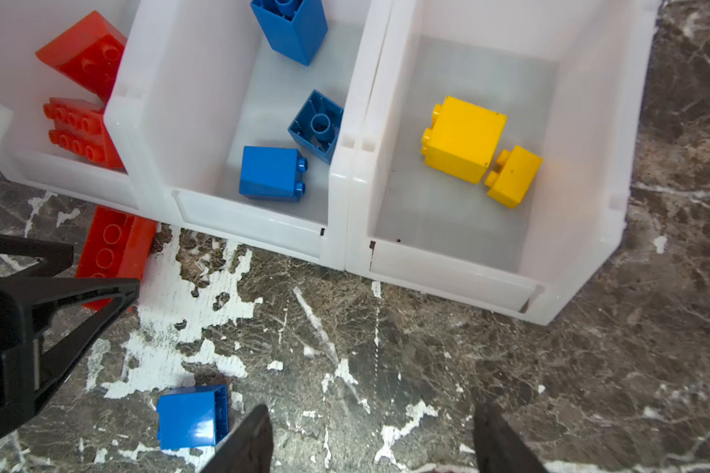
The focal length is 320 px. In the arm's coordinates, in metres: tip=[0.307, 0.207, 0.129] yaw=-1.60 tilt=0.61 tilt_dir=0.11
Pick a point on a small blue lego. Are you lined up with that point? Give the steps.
Small blue lego: at (275, 167)
Where the gripper would land if it went straight down: (384, 348)
Error right in the picture ≈ -0.072 m
Error up in the picture ≈ 0.114 m
Picture right, in the arm's axes = (cos(yaw), sin(yaw)) = (cos(-1.60), sin(-1.60)) = (-0.029, -1.000)
Picture up, in the arm's axes = (-sin(yaw), cos(yaw)) = (1.000, -0.029)
Move = error right × picture right + error up × picture up = -0.072 × (-0.029, -1.000) + 0.114 × (1.000, -0.029) = (0.116, 0.069) m
Target = tip + move = (0.307, 0.207) + (0.116, 0.069) = (0.423, 0.276) m
Length of the move = √(0.116² + 0.069²) = 0.135 m
Lined up (within 0.02 m)? 0.135 ≥ 0.02, so no
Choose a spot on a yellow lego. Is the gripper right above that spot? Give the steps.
Yellow lego: at (461, 138)
Where the gripper would land if it went straight down: (384, 348)
Error right in the picture ≈ 0.049 m
Error up in the picture ≈ 0.120 m
Picture right, in the arm's axes = (cos(yaw), sin(yaw)) = (cos(-1.60), sin(-1.60)) = (-0.029, -1.000)
Picture up, in the arm's axes = (-sin(yaw), cos(yaw)) = (1.000, -0.029)
Move = error right × picture right + error up × picture up = 0.049 × (-0.029, -1.000) + 0.120 × (1.000, -0.029) = (0.119, -0.052) m
Target = tip + move = (0.307, 0.207) + (0.119, -0.052) = (0.426, 0.155) m
Length of the move = √(0.119² + (-0.052)²) = 0.130 m
Lined up (within 0.02 m)? 0.130 ≥ 0.02, so no
